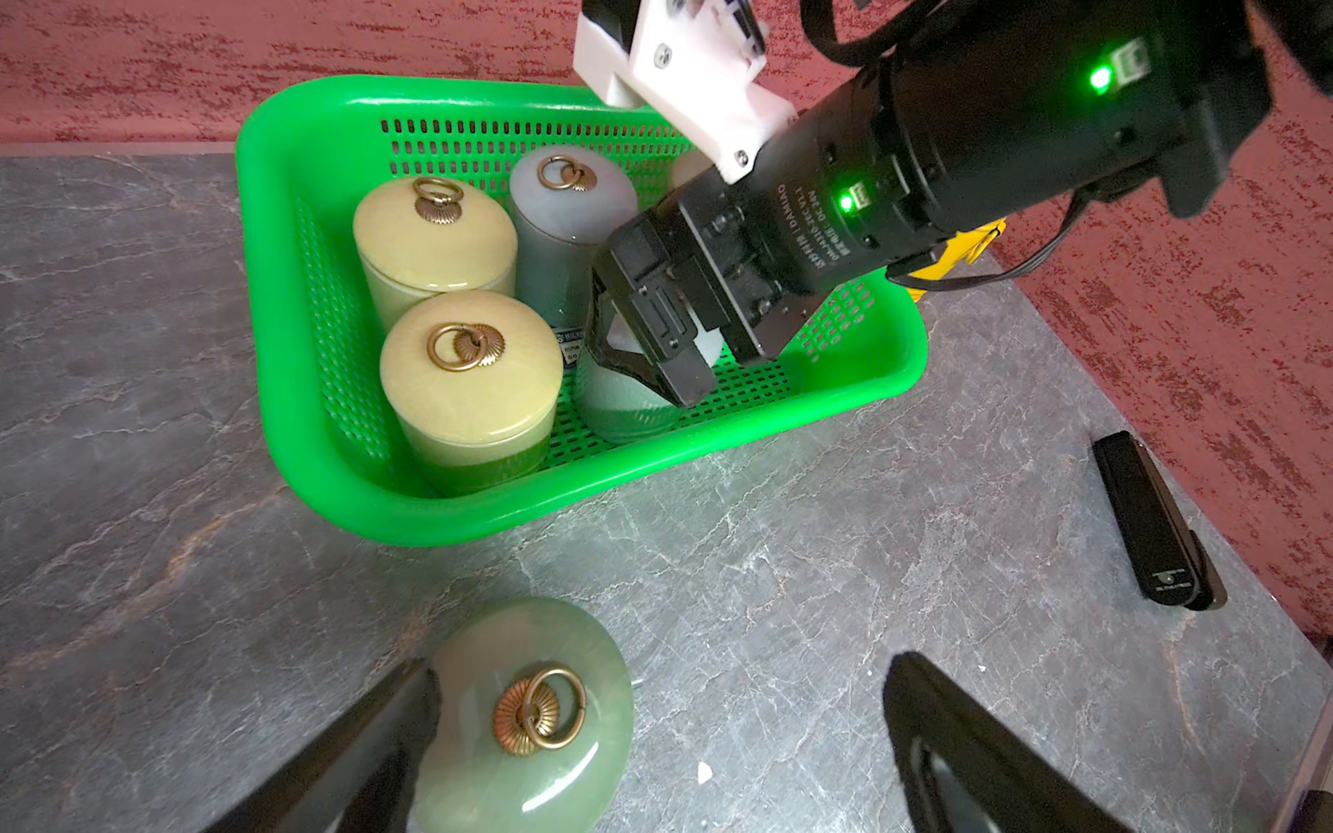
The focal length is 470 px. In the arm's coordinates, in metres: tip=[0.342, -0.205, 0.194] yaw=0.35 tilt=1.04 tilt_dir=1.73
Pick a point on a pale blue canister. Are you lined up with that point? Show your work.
Pale blue canister: at (622, 411)
Where the gripper would land if lowered straight down: (587, 695)
Offset right in the image ≈ 0.018 m
Offset up in the image ≈ 0.139 m
Image right, in the arm's axes = (cos(yaw), sin(yaw)) = (cos(0.35), sin(0.35)) = (0.939, 0.343)
Image up, in the arm's axes = (-sin(yaw), cos(yaw)) = (-0.343, 0.939)
Move = offset right × image right + offset up × image up = 0.018 × (0.939, 0.343) + 0.139 × (-0.343, 0.939) = (-0.031, 0.137) m
Target = tip + move = (0.342, -0.205) + (-0.031, 0.137) = (0.311, -0.068) m
Length of the move = √((-0.031)² + 0.137²) = 0.140 m
Lined up (within 0.02 m)? 0.140 ≥ 0.02, so no
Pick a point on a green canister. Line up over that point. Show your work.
Green canister: at (525, 720)
Where the gripper would land if lowered straight down: (587, 695)
Offset right in the image ≈ -0.021 m
Offset up in the image ≈ -0.007 m
Image right, in the arm's axes = (cos(yaw), sin(yaw)) = (cos(0.35), sin(0.35)) = (0.939, 0.343)
Image up, in the arm's axes = (-sin(yaw), cos(yaw)) = (-0.343, 0.939)
Move = offset right × image right + offset up × image up = -0.021 × (0.939, 0.343) + (-0.007) × (-0.343, 0.939) = (-0.017, -0.014) m
Target = tip + move = (0.342, -0.205) + (-0.017, -0.014) = (0.325, -0.219) m
Length of the move = √((-0.017)² + (-0.014)²) = 0.022 m
Already lined up (within 0.02 m)? 0.022 ≥ 0.02, so no
